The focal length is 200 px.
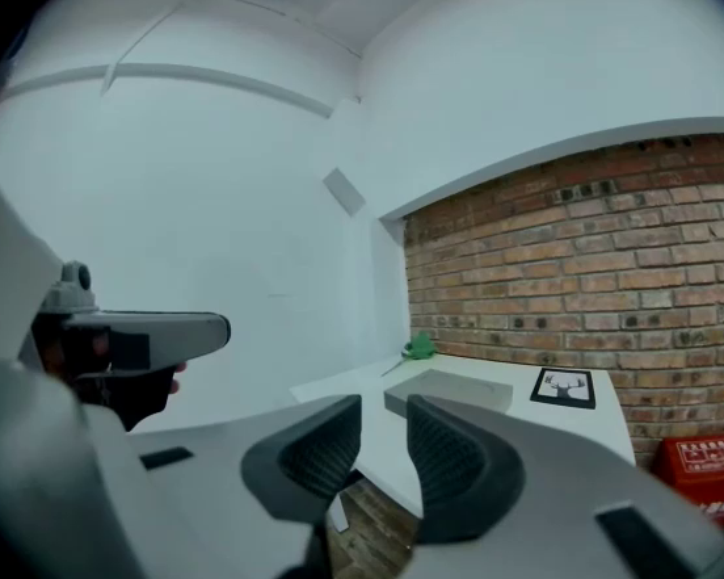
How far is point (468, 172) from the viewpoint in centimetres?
55.0

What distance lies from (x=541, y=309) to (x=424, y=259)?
531mm

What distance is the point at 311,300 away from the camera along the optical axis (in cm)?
85.4

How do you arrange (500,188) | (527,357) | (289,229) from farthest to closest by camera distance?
(289,229) > (500,188) > (527,357)

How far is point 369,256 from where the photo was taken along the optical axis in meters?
0.895

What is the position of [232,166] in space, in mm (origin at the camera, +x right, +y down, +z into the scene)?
(-559, -523, 702)

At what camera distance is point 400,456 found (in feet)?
0.864

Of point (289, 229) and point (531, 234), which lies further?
point (289, 229)

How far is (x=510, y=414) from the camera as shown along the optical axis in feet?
0.980

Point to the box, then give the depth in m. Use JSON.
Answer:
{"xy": [453, 387], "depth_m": 0.386}

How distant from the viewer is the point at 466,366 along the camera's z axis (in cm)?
61.4

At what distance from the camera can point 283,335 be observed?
2.505 ft

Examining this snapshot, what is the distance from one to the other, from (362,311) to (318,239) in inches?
15.57

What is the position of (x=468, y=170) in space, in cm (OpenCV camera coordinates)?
(34.7, -40.5, 54.8)

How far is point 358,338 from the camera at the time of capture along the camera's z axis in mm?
933

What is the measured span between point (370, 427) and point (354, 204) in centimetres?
92.3

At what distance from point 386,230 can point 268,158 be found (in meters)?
0.663

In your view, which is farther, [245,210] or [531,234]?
[245,210]
